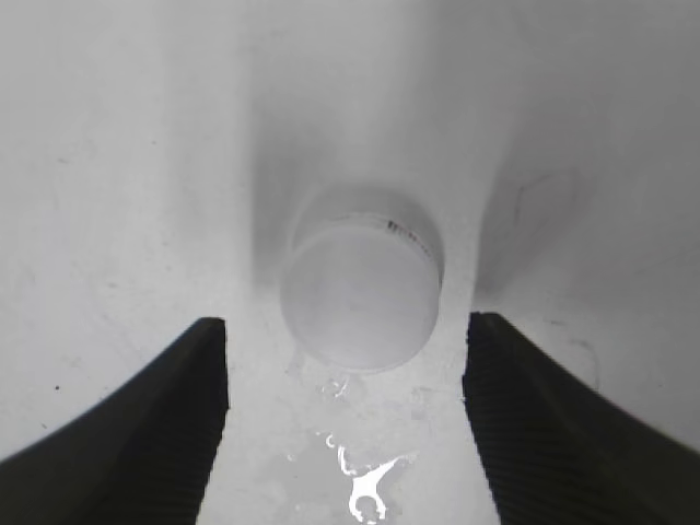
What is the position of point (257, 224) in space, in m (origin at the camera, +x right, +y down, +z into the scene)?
(-0.024, -0.004, 0.137)

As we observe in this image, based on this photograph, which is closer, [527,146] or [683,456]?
[683,456]

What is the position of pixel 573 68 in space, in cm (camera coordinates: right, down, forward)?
(4.5, -3.6, 11.1)

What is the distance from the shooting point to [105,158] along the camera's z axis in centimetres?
14.0

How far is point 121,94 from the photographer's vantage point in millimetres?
133

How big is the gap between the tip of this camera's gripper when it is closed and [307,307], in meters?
0.02

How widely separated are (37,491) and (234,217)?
0.08m

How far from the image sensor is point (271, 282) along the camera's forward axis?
0.14 metres

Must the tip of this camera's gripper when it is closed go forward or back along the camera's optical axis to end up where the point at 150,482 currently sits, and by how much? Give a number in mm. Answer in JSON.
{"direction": "back", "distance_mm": 43}

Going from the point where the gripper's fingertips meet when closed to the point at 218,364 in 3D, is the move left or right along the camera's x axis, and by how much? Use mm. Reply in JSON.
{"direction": "left", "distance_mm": 27}

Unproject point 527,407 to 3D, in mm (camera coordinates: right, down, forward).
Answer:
(28, 26, 86)

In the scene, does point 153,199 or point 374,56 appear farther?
point 153,199

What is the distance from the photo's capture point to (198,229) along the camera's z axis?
5.55 inches

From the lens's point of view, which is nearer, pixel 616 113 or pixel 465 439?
pixel 616 113

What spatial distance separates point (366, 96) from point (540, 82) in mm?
37

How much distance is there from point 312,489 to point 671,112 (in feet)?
0.45

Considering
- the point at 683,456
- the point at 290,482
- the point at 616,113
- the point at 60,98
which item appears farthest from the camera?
the point at 290,482

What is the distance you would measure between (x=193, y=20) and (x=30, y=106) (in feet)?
0.17

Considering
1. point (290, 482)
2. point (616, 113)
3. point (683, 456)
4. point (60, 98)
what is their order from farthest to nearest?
point (290, 482)
point (60, 98)
point (616, 113)
point (683, 456)

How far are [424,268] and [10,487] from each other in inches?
3.48

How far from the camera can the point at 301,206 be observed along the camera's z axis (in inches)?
5.24

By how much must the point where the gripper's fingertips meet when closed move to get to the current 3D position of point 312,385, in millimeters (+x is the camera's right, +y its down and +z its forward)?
(-10, 14, 28)

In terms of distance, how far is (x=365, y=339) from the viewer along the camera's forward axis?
13.7cm

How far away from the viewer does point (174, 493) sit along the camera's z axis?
8.9cm

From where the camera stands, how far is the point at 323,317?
138mm

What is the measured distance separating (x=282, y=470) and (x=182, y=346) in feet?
0.26

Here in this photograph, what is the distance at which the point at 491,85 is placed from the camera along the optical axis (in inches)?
4.54
